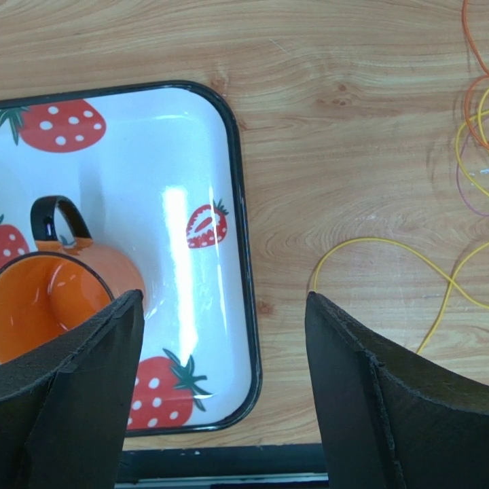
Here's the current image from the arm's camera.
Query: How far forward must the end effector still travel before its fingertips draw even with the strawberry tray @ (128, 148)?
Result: Roughly 0.192 m.
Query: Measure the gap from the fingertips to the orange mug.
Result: Distance is 0.232 m.
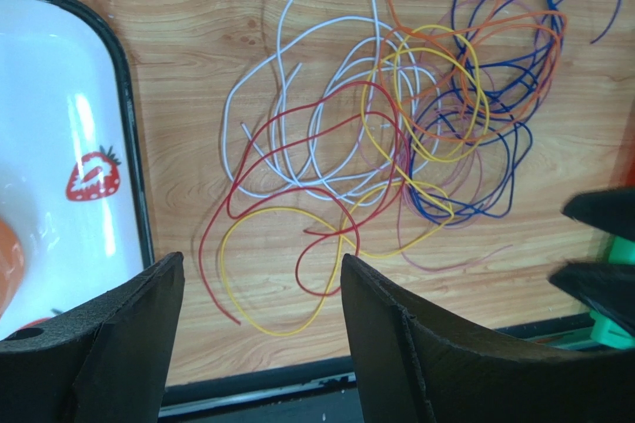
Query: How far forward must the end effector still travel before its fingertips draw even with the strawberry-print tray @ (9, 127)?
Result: Roughly 0.108 m.
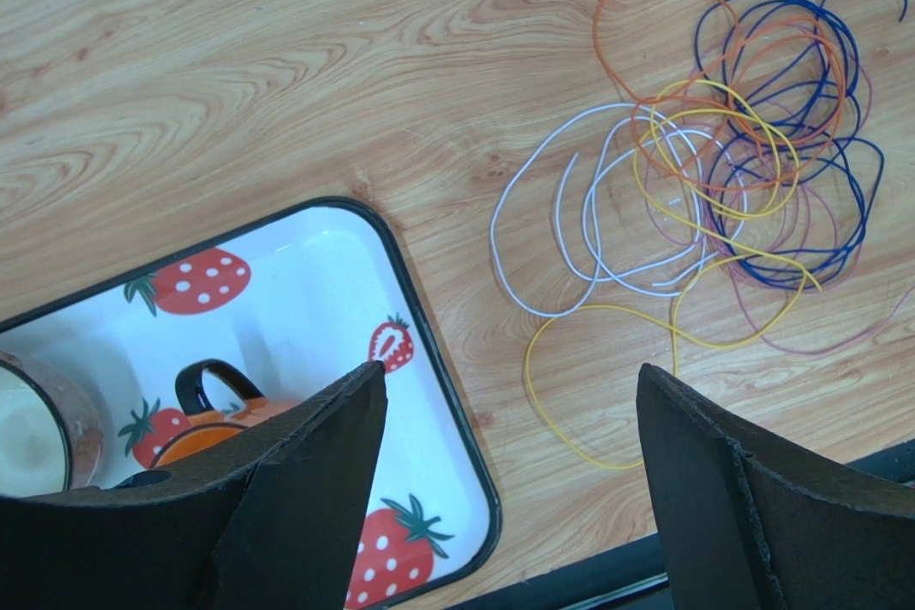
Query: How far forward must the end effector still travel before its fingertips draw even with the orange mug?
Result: Roughly 0.056 m.
